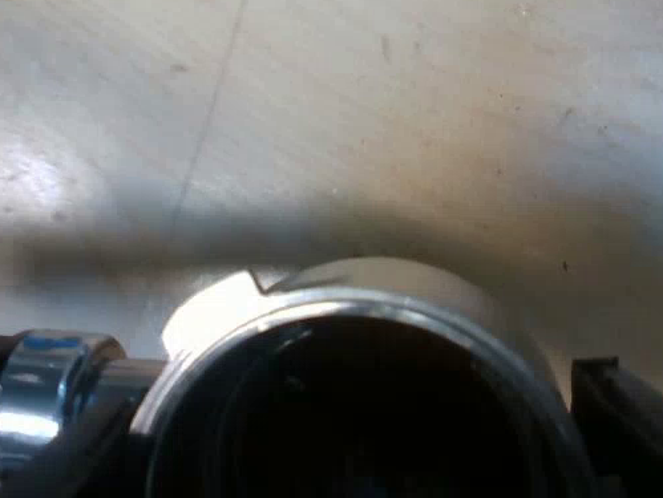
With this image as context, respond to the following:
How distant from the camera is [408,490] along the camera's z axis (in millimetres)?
132

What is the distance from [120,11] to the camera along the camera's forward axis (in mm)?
225

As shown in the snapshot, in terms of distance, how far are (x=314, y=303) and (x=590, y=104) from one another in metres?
0.136

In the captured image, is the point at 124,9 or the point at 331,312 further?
the point at 124,9

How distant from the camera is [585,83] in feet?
0.681

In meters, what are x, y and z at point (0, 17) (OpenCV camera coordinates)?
(-0.092, -0.065, 0.231)

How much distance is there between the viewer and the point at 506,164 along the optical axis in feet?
0.701

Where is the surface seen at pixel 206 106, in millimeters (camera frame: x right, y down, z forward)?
(-34, -39, 225)

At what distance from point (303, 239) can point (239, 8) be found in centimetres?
6.4

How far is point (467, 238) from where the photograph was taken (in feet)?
0.715

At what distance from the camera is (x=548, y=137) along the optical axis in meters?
0.211

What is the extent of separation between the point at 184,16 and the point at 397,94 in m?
0.062

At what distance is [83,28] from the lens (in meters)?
0.228

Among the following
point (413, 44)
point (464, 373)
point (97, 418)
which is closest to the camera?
point (97, 418)

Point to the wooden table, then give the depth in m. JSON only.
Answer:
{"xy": [439, 84], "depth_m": 0.214}

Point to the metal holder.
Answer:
(359, 323)

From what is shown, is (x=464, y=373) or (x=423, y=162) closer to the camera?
(x=464, y=373)

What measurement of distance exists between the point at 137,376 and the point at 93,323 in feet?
0.368

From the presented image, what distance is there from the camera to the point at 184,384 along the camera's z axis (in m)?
0.098
